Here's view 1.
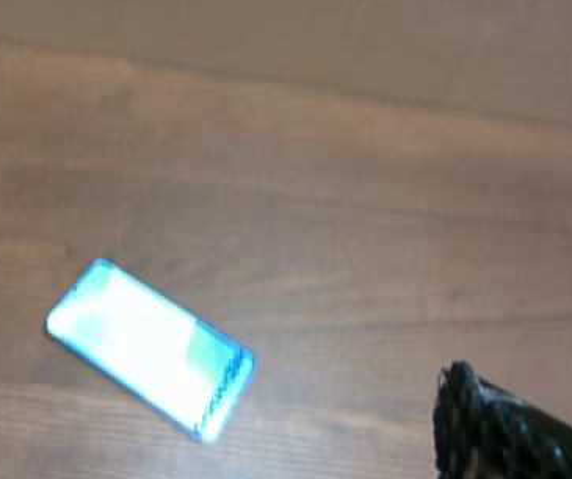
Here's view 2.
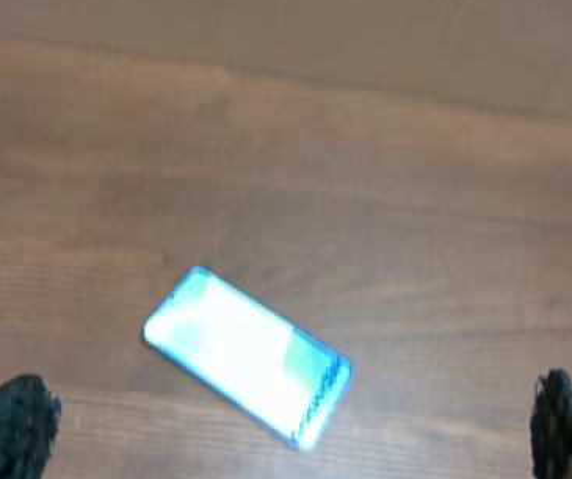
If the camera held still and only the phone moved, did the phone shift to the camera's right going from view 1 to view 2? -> yes
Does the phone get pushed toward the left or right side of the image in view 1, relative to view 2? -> left
